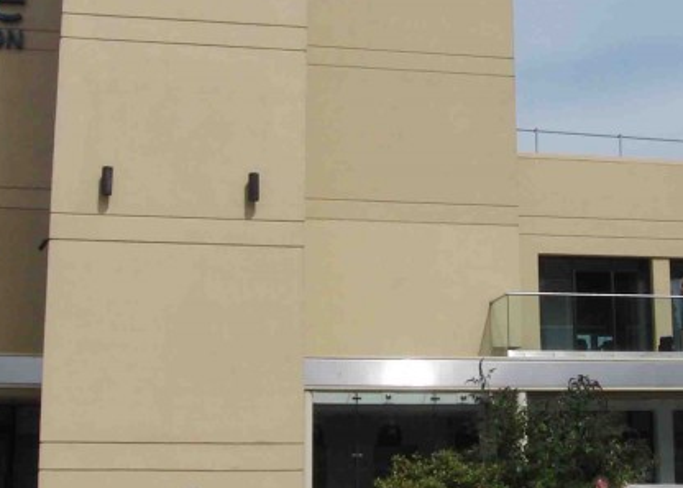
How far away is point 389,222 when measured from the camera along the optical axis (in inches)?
1004

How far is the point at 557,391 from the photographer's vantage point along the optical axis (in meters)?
23.8

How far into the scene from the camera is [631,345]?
992 inches

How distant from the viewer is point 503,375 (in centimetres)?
2384

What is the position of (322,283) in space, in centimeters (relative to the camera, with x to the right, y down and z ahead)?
(-33, 71, 2502)

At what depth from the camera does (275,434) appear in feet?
69.8

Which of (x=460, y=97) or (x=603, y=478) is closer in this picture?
(x=603, y=478)

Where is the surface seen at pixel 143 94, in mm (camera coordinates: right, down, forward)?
(-3158, -2404, 22207)

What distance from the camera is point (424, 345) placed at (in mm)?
25118

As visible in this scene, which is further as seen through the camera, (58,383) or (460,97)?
(460,97)

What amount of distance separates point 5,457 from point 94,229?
5.95m

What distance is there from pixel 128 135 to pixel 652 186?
11.6m

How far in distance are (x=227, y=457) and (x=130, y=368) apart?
6.50 ft

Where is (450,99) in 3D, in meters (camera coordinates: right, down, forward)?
(2.10, -2.78, 26.21)

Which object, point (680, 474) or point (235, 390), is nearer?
point (235, 390)

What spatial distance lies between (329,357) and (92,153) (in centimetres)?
535

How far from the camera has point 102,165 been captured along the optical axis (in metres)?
21.8

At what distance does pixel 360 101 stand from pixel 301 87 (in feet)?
11.7

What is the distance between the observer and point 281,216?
21968 millimetres

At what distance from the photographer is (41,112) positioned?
83.3 ft

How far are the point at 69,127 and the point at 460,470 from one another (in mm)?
8149
